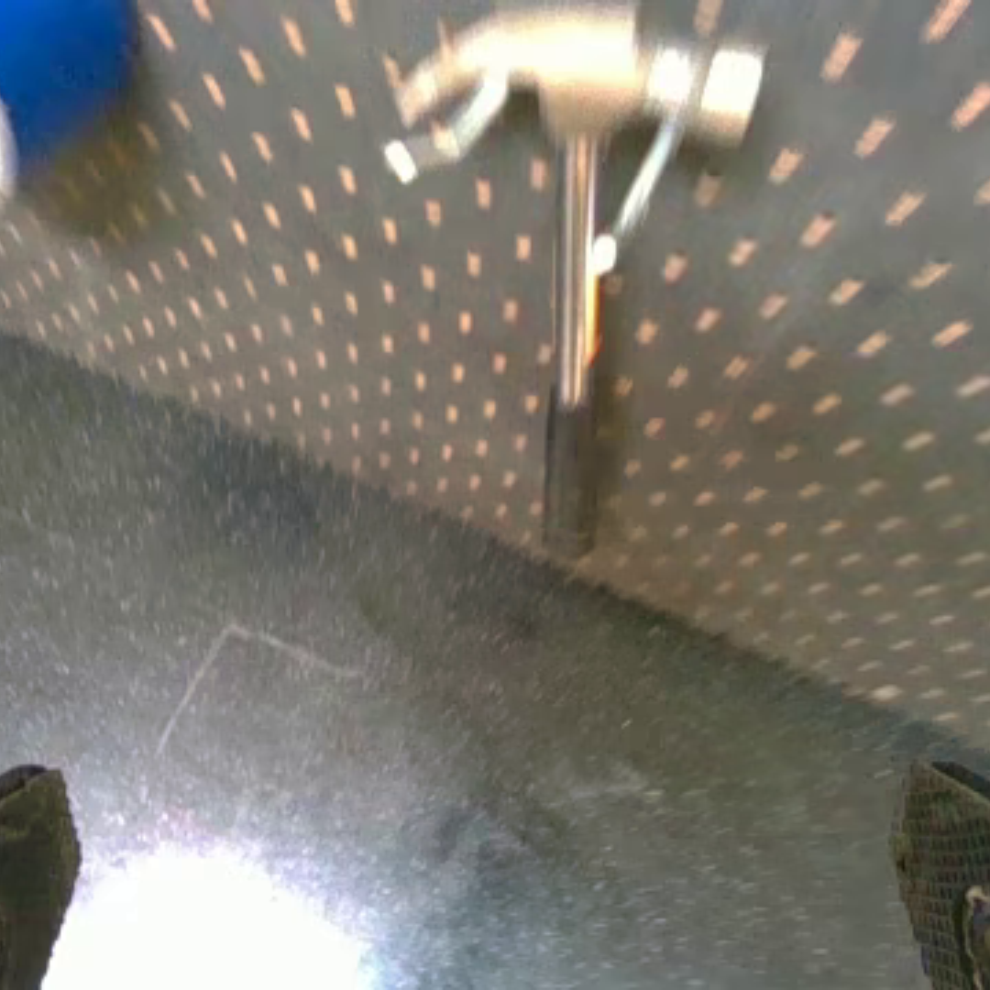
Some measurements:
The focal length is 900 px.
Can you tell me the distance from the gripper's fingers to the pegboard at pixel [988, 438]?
186 millimetres
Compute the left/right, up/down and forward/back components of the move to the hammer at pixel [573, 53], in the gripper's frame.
15 millimetres to the right, 68 millimetres up, 129 millimetres forward
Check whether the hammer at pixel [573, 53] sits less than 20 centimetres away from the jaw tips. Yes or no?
yes
